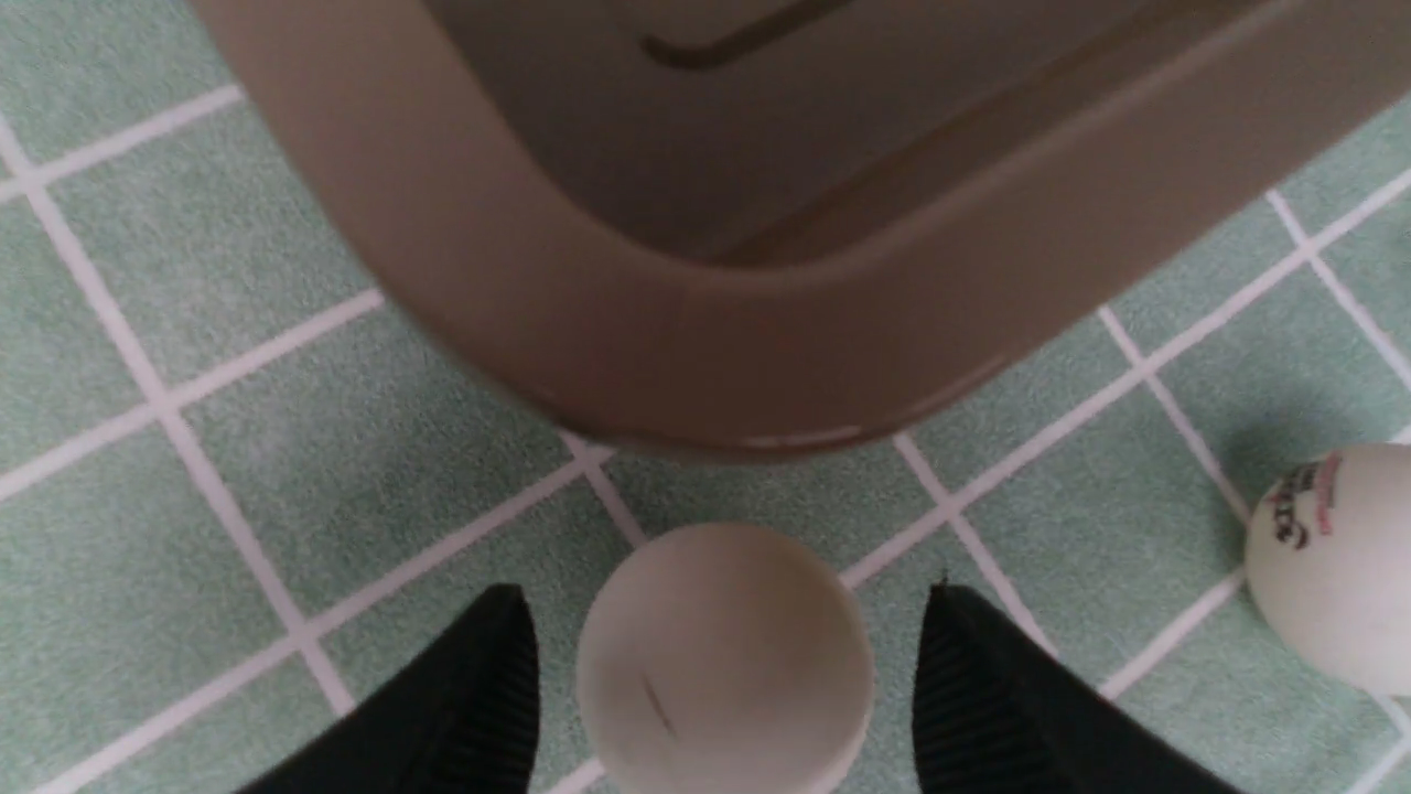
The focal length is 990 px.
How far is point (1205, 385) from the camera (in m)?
0.205
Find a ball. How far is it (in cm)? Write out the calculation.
Location: (1329, 525)
Endpoints: (1328, 454), (1328, 674)
Size in the image = 674 - 454 = 220 px
Physical size ≈ 3.8 cm
Distance from the camera = focal length * physical size / size in the image = 990 * 3.8 / 220 = 17.1 cm
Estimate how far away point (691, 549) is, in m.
0.140
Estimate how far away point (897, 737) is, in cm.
17.2
